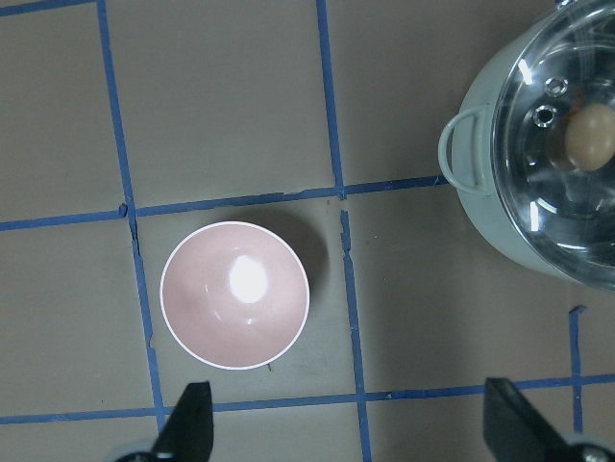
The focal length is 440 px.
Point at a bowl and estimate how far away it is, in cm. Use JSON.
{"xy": [235, 289], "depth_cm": 50.2}
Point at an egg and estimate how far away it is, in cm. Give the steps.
Position in the image: (590, 130)
Endpoints: (589, 105), (589, 170)
Apparent size = 170 - 105 = 65 px
True size ≈ 5.8 cm
Depth = focal length * true size / apparent size = 440 * 5.8 / 65 = 39.3 cm
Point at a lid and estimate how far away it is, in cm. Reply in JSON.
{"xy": [553, 120], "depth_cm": 41.6}
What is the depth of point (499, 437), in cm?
13.4
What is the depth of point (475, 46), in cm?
46.2
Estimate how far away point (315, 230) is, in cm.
49.5
